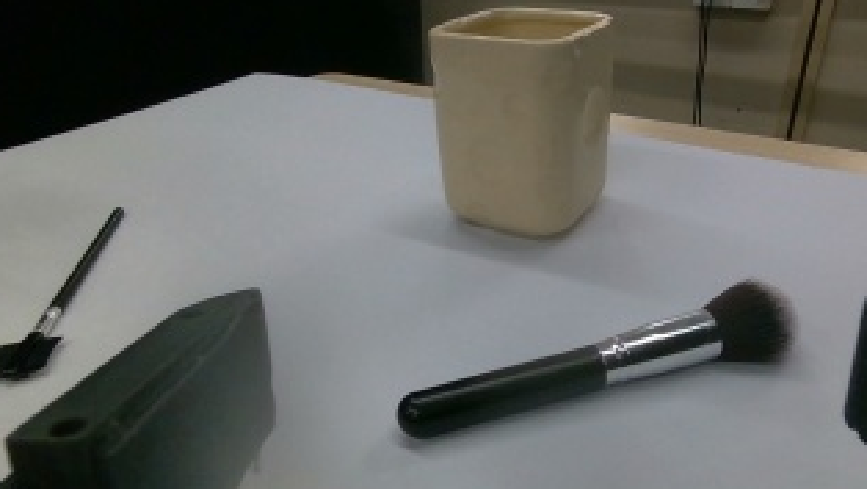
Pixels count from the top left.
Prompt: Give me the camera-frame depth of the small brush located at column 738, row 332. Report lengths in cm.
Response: Around 23.9 cm.

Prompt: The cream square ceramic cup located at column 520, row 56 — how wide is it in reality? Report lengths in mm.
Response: Around 94 mm.

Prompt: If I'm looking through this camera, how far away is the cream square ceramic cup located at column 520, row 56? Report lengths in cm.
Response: Around 28.1 cm.

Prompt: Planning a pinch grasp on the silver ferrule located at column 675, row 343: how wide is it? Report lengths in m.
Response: Around 0.018 m.

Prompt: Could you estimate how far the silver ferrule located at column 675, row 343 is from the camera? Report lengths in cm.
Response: Around 23.7 cm.

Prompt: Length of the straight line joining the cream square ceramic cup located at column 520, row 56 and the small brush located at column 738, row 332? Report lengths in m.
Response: Around 0.158 m.

